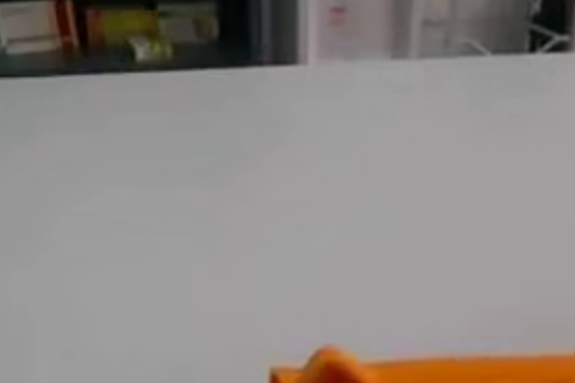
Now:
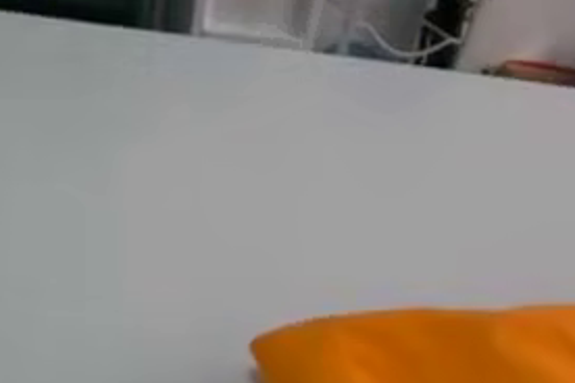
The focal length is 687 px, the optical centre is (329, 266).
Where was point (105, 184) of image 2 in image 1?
[175, 198]
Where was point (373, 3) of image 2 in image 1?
[474, 17]
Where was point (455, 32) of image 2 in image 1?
[564, 29]
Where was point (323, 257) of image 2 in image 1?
[374, 234]
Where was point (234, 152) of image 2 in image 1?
[294, 157]
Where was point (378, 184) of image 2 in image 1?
[434, 165]
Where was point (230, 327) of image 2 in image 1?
[279, 302]
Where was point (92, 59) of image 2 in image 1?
[171, 99]
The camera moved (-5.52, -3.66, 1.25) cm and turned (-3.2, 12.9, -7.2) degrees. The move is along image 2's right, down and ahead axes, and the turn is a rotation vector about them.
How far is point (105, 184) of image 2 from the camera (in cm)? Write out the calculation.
Match in image 1: (175, 198)
Lens distortion: small
Without the rotation = (175, 198) rotated by (3.2, -12.9, 7.2) degrees = (13, 121)
Disparity in x = 13 - 105 = -92 px
Pixels from centre = 13 - 329 = -316 px
Depth = (focal length × move right - pixels from centre × move ahead) / disparity = (687 × (-5.52) - (-316) × 1.25) / (-92) = (-3792.24 - (-395)) / (-92) = -3397.24 / (-92) = 36.9 cm
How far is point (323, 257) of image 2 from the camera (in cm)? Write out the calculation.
Match in image 1: (374, 234)
Lens distortion: small
Without the rotation = (374, 234) rotated by (3.2, -12.9, 7.2) degrees = (225, 191)
Disparity in x = 225 - 323 = -98 px
Pixels from centre = 225 - 329 = -104 px
Depth = (focal length × move right - pixels from centre × move ahead) / disparity = (687 × (-5.52) - (-104) × 1.25) / (-98) = (-3792.24 - (-130)) / (-98) = -3662.24 / (-98) = 37.4 cm
